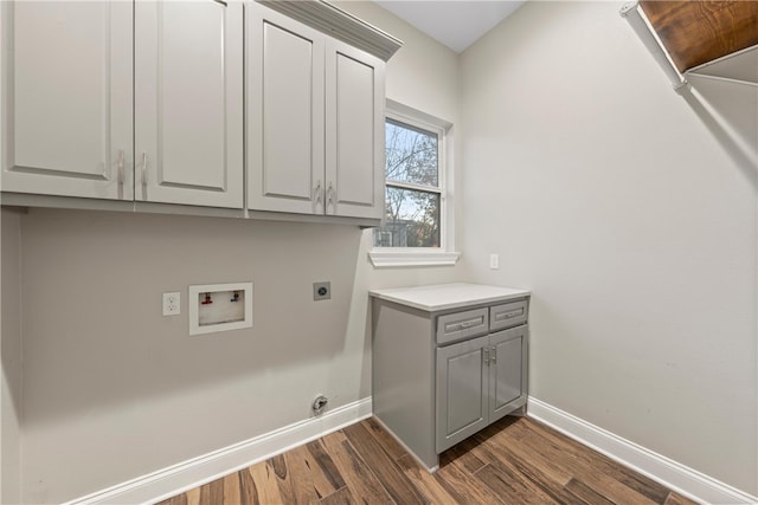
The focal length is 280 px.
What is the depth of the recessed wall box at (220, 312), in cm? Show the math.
Endpoints: (188, 309), (253, 309)
True span ~ 34.8 cm
Span in the image = 253 - 188 = 65 px
Distance from the camera = focal length * true span / span in the image = 280 * 34.8 / 65 = 149.9 cm
